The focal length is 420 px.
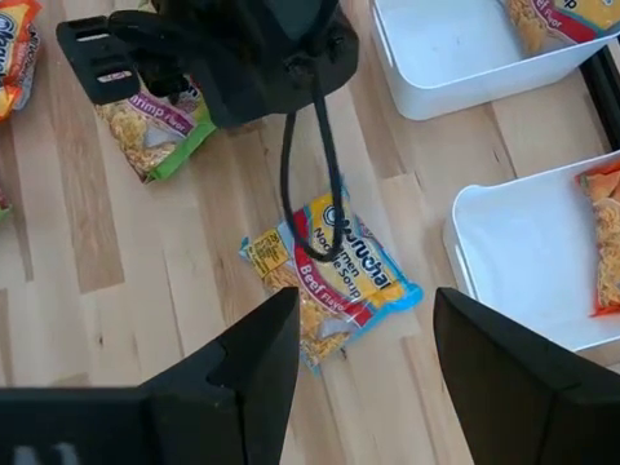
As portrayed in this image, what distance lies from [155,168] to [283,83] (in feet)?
0.745

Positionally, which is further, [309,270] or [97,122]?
[97,122]

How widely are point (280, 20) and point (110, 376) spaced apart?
1.183 ft

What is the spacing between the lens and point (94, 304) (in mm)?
413

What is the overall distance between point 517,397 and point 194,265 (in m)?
0.375

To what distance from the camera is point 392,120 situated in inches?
16.28

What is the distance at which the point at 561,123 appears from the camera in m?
0.395

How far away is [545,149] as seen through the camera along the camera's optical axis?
1.289 ft

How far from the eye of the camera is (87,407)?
35 mm

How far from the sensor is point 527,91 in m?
0.403

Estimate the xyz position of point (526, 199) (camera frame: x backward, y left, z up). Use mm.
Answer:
(-376, -201, 31)

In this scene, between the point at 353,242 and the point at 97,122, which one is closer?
the point at 353,242

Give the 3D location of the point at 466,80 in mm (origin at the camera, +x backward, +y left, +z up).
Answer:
(-331, -128, 123)

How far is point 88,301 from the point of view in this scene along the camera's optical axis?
414 millimetres

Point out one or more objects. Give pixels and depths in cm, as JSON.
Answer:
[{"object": "beef packet", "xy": [331, 279], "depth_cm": 35.8}, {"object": "bins", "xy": [518, 246], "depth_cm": 37.5}]

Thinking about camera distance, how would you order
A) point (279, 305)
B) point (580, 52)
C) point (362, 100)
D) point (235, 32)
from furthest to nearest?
point (362, 100), point (580, 52), point (235, 32), point (279, 305)

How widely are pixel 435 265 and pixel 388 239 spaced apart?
5.1 cm

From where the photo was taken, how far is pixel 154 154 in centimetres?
39.4
